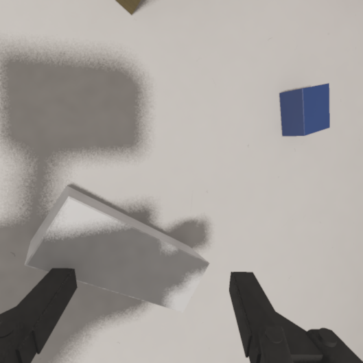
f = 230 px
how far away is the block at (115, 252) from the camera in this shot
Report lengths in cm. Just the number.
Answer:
10.8
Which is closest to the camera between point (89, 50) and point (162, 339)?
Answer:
point (89, 50)
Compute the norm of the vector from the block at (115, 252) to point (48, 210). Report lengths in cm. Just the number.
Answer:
4.1
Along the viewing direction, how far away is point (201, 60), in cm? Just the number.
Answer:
14.1
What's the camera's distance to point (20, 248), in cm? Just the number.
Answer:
11.2
